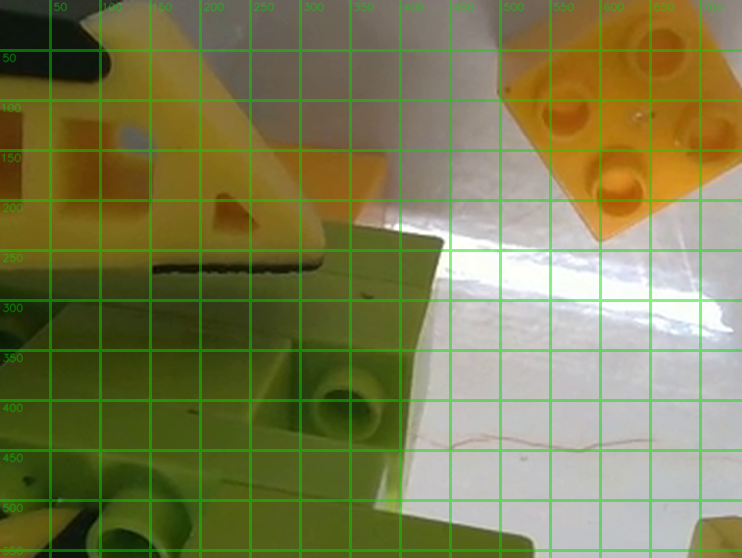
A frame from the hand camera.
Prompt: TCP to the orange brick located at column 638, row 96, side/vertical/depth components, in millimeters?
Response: Right 38mm, up 34mm, forward 59mm

